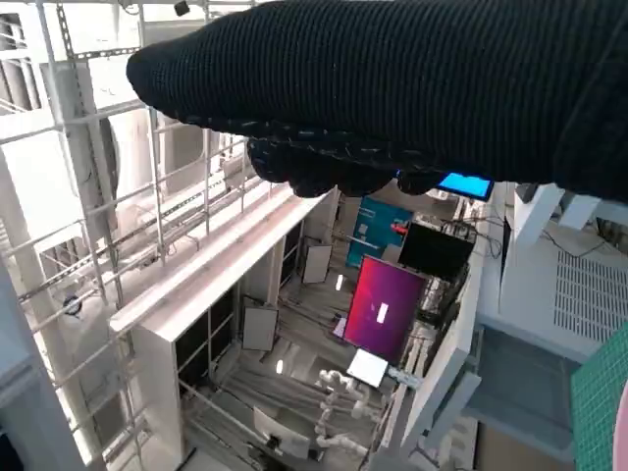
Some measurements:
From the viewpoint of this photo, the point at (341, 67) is 6.1 cm away.
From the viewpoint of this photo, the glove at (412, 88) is 5.9 cm away.
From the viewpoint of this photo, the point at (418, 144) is 6.3 cm away.
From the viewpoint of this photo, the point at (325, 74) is 6.3 cm away.
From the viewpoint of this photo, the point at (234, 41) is 6.9 cm away.
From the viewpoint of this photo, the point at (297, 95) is 6.6 cm away.
